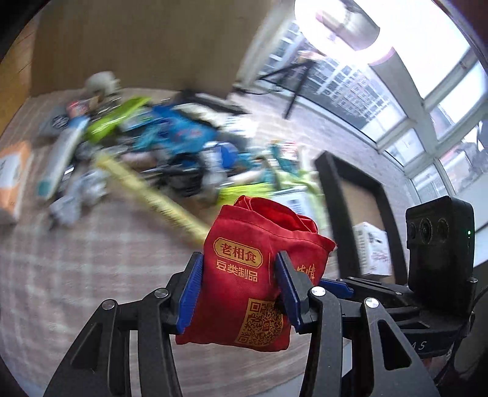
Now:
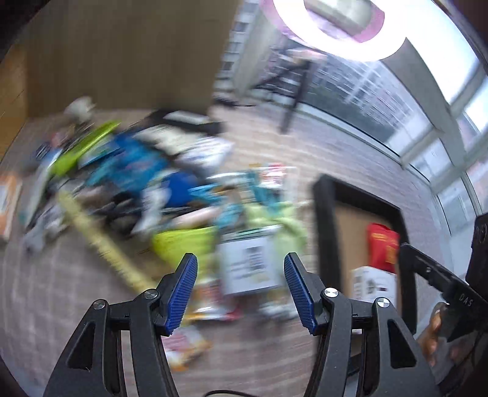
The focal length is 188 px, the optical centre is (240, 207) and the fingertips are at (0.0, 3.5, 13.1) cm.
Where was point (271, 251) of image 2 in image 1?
[305, 203]
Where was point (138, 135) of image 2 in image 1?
[178, 108]
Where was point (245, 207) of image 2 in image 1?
[276, 172]
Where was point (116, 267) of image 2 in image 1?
[181, 223]
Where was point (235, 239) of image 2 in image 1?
[279, 194]
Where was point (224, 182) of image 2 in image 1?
[256, 153]
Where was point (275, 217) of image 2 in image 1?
[299, 180]
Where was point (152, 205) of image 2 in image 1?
[211, 165]
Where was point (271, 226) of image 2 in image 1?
[299, 186]
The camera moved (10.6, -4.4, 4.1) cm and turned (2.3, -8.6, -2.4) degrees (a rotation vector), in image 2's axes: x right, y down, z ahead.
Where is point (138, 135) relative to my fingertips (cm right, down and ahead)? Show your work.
In image 1: (178, 108)
Lens distortion: too large to triangulate
Depth by eye ≈ 24.8 cm
Right of the camera ≈ -16.2 cm
Down from the camera ≈ -11.3 cm
Offset = (right, down, depth) - fingertips = (-16.2, -11.3, 24.8) - (0.0, 3.5, 13.1) = (-16.2, -14.8, 11.7) cm
Is that point where the fingertips would close? no
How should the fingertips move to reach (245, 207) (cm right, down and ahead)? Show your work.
In image 1: (276, 172)
Lens distortion: small
With the camera's turn undone = (276, 172) rotated by (-2.3, 8.6, 2.4) degrees = (307, 181)
Shift in x = 307 - 245 = 62 px
Pixels from centre = 307 - 240 = 67 px
Depth = (focal length × move right - pixels from centre × move ahead) / shift = (188 × 10.6 - 67 × 4.1) / 62 = (1992.8 - 274.7) / 62 = 1718.1 / 62 = 27.7 cm
Right of the camera = (x - centre x) × depth / focal length = (245 - 240) × 27.7 / 188 = 0.7 cm
Down from the camera = (y - centre y) × depth / focal length = (207 - 207) × 27.7 / 188 = 0.0 cm
Offset = (right, down, depth) - fingertips = (0.7, 0.0, 27.7) - (0.0, 3.5, 13.1) = (0.7, -3.5, 14.6) cm
Is that point where the fingertips would close? no
